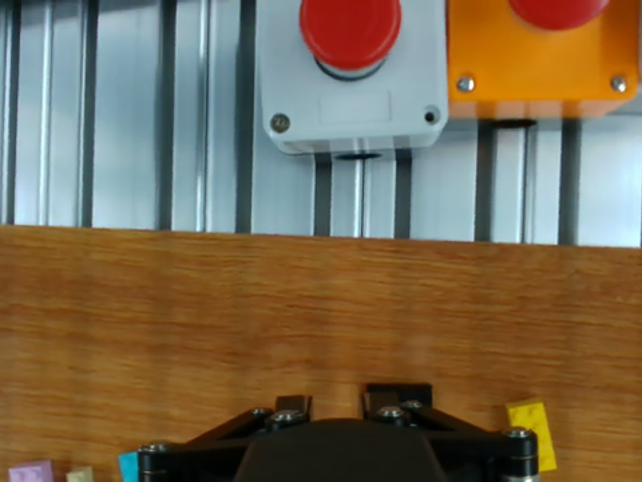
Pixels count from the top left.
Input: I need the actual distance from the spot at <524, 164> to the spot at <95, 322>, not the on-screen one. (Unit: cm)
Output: around 22.8 centimetres
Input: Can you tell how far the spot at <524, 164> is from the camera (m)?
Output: around 0.296 metres
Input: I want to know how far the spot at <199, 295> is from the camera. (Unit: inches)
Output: around 12.0 inches
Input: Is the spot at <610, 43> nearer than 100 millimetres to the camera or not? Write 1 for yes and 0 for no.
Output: 0
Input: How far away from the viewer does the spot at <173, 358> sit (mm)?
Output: around 306 millimetres
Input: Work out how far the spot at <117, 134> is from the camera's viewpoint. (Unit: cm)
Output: around 31.1 centimetres
